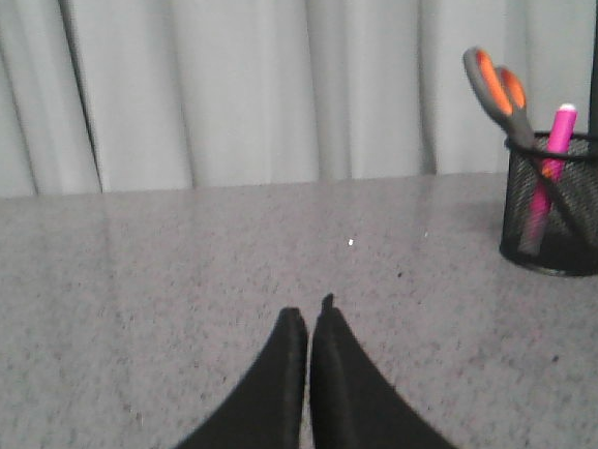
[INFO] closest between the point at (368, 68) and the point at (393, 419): the point at (393, 419)
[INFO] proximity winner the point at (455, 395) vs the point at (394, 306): the point at (455, 395)
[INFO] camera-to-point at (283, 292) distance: 38 cm
